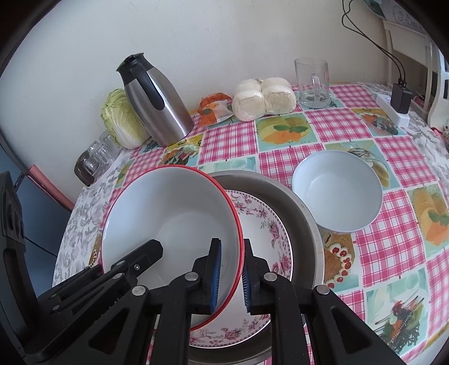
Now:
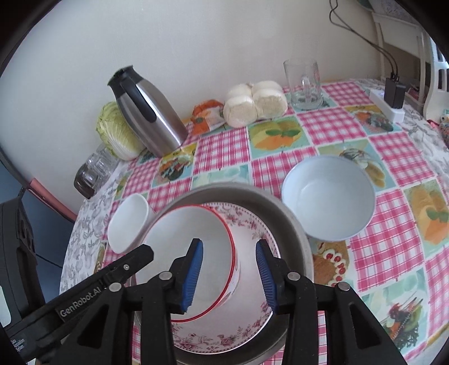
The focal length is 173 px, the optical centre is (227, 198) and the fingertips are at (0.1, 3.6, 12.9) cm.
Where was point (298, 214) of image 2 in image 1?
[308, 205]
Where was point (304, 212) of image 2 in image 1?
[313, 204]
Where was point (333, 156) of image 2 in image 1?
[342, 151]
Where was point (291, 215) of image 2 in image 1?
[302, 205]
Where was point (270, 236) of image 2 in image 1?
[281, 224]
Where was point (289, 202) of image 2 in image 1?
[299, 193]
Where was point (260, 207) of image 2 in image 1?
[271, 196]
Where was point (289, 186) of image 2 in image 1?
[298, 177]
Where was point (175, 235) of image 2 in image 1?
[179, 222]
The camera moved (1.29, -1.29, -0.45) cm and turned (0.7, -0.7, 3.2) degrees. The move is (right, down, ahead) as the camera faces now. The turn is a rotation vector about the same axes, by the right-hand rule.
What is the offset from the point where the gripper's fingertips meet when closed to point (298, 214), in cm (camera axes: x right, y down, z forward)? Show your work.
Match in image 1: (308, 205)
Lens distortion: too large to triangulate
Depth ≈ 19.4 cm
Right of the camera ≈ 8.5 cm
Down from the camera ≈ 2.0 cm
From the fingertips = (right, down, depth) − fingertips = (8.5, 2.0, 19.4) − (0.1, 3.6, 12.9) = (8.4, -1.6, 6.5) cm
Would closing now pinch that exact spot? no
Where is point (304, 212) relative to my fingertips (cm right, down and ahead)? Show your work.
Match in image 1: (313, 204)
Lens distortion: too large to triangulate
Depth ≈ 19.8 cm
Right of the camera ≈ 9.4 cm
Down from the camera ≈ 1.8 cm
From the fingertips = (right, down, depth) − fingertips = (9.4, 1.8, 19.8) − (0.1, 3.6, 12.9) = (9.3, -1.8, 6.9) cm
Would closing now pinch that exact spot? no
